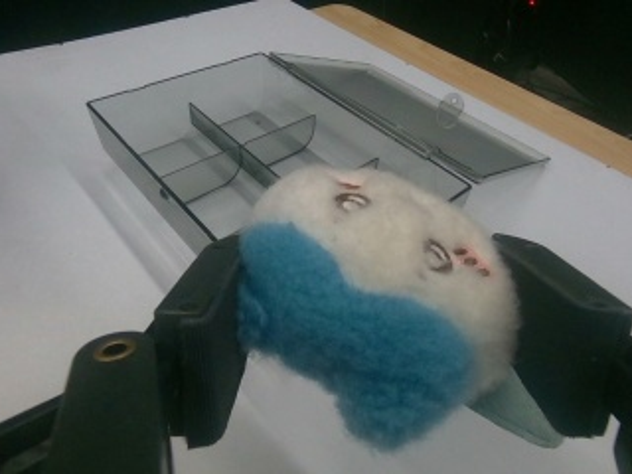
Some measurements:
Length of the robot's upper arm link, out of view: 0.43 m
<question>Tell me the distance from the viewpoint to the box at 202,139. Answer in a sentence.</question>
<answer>I'd estimate 297 mm.</answer>
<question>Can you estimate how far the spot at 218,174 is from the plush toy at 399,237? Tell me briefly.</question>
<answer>About 218 mm.</answer>
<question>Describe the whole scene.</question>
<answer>A dark two-fingered gripper holds a fuzzy white and blue plush toy with a stitched face. Behind it, an open, see-through grey box with dividers rests on a white surface. A strip of wood-coloured surface and a dark background are visible beyond.</answer>
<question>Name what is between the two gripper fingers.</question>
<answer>A plush toy</answer>
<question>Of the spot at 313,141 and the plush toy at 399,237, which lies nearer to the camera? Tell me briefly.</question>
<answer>Closer: the plush toy at 399,237</answer>
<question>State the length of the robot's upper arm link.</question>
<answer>0.43 m</answer>
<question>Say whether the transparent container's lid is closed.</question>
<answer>No, the lid is open.</answer>
